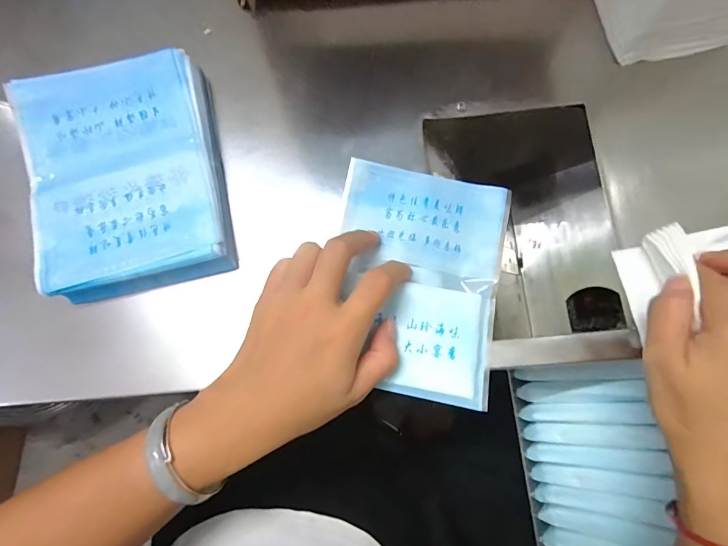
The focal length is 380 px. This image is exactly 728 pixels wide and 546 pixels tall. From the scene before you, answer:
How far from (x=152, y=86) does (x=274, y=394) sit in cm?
24.4

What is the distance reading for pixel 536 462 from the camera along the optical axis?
1.089 ft

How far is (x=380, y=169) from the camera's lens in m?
0.29

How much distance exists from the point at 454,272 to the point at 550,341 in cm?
8.0

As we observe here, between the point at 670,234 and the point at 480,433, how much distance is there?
34.3cm

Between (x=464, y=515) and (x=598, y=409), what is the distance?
0.24 meters

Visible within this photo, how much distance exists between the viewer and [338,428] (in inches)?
19.27

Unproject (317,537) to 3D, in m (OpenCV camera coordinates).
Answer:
(-0.037, 0.211, 0.300)

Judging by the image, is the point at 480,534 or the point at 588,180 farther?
the point at 480,534

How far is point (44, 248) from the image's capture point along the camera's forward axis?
0.836ft

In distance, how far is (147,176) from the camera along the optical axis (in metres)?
0.27

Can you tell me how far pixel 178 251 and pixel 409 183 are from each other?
17.2 centimetres

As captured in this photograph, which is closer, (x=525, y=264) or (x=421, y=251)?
(x=421, y=251)

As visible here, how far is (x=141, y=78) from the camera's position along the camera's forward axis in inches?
11.09

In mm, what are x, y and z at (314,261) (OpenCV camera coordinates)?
(-31, -7, 236)

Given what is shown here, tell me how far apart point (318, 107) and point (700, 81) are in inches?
13.60

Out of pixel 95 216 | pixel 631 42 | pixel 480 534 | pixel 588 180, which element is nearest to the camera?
pixel 95 216

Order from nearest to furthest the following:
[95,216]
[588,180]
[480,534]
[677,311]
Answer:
[677,311], [95,216], [588,180], [480,534]

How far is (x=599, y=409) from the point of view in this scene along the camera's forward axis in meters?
0.31

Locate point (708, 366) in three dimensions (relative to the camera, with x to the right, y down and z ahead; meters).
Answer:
(0.179, 0.048, 0.196)

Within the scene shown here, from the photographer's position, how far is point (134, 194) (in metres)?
0.27

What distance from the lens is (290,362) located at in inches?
8.40

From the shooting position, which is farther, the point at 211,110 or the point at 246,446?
the point at 211,110
